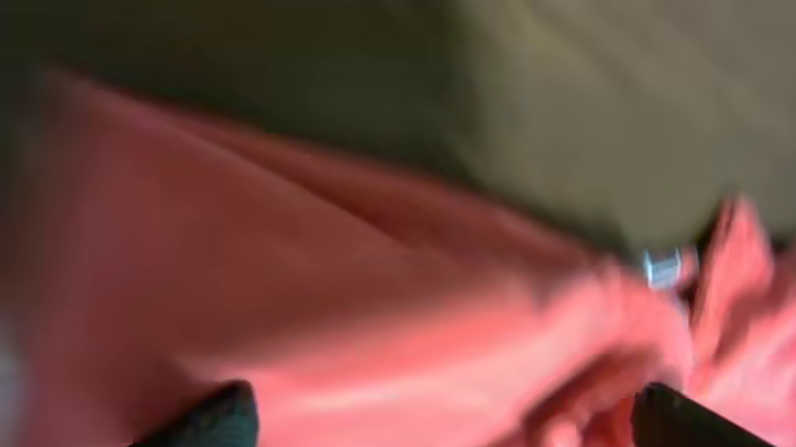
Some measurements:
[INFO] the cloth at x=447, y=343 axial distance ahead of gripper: 0.03 metres
